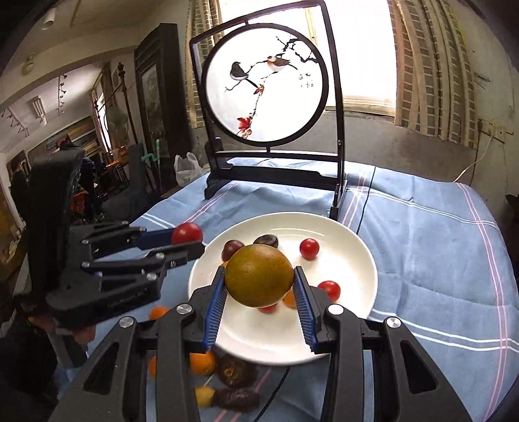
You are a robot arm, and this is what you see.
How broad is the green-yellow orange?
I'd put it at 0.038 m.
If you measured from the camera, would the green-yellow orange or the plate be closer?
The green-yellow orange is nearer.
